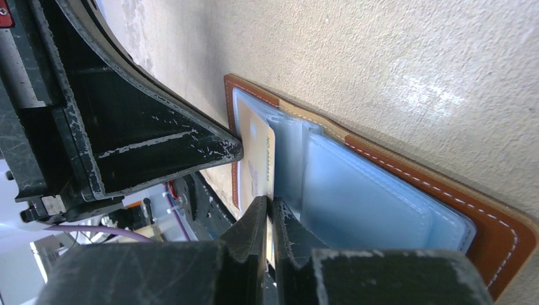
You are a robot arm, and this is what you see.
<question>How far left or right of the fingertips is the card holder located at 351,201 in cm?</question>
<answer>3.1 centimeters to the right.</answer>
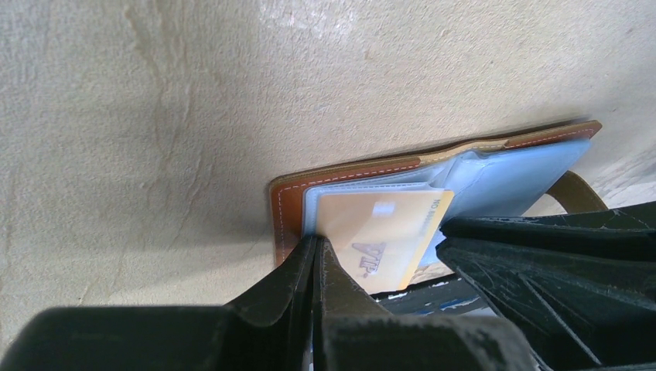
<question>How far left or right of the fingertips is the gold credit card in cm?</question>
<answer>2.9 centimeters to the right.</answer>
